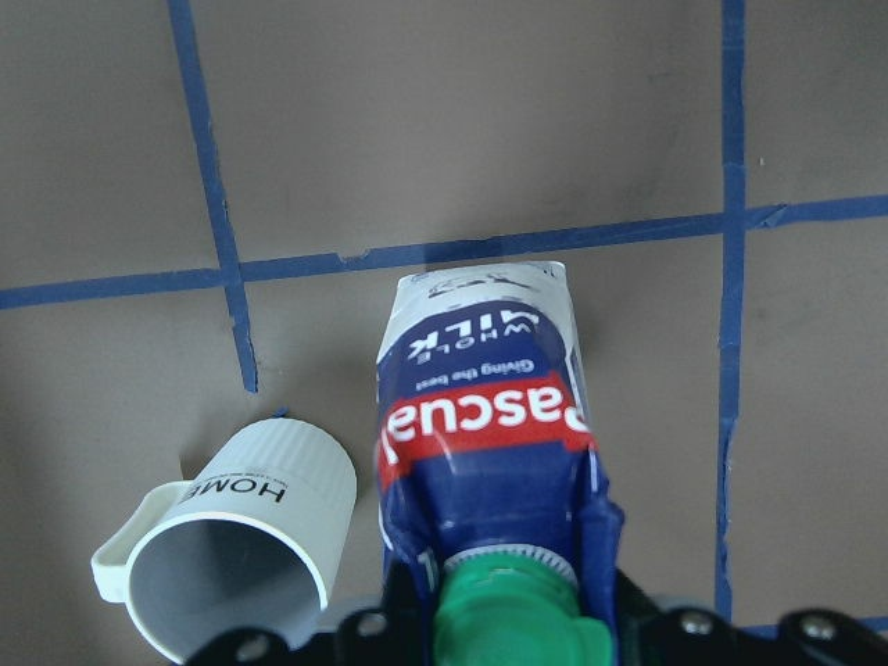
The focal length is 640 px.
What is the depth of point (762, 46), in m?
0.283
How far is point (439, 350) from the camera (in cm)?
16.6
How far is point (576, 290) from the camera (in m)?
0.316
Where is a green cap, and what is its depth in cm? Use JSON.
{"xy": [507, 609], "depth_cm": 11.9}
